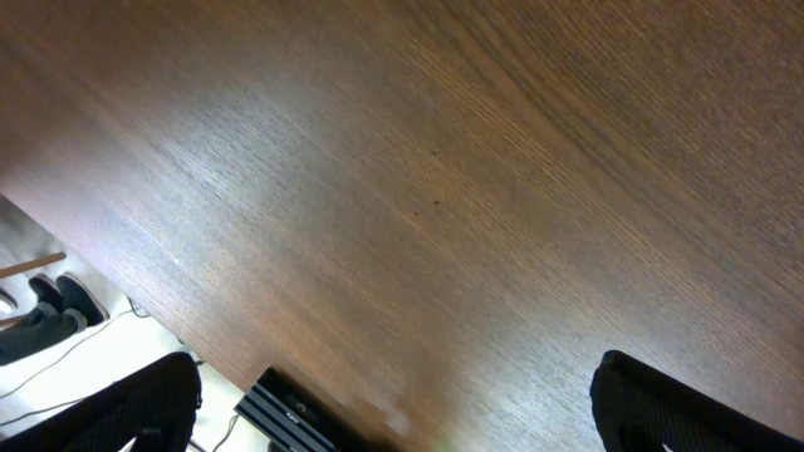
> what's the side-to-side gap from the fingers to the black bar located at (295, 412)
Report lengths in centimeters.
10.1 centimeters left, approximately.
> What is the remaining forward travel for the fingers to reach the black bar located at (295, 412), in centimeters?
About 19.5 centimeters along the axis.
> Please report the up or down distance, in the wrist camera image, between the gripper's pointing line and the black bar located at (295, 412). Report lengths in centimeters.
You need 25.2 centimeters down.
